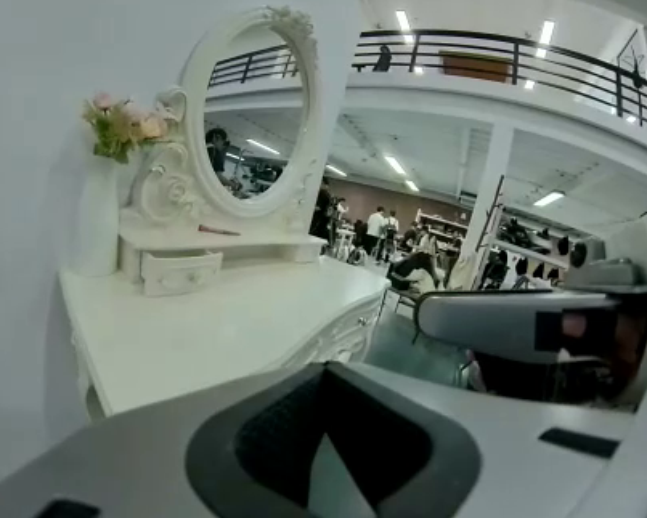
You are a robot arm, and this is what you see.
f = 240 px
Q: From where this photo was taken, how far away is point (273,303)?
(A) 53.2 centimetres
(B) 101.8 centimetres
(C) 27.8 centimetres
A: (A)
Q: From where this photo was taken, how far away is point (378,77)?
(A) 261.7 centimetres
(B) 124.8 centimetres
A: (A)
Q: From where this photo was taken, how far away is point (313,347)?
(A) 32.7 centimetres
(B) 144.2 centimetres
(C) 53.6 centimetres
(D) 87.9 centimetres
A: (C)
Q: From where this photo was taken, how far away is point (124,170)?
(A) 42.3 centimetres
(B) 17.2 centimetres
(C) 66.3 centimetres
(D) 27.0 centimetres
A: (A)
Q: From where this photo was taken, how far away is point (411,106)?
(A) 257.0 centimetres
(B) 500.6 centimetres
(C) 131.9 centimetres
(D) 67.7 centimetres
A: (A)
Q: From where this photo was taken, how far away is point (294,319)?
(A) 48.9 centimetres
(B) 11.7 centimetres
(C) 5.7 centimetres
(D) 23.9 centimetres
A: (A)
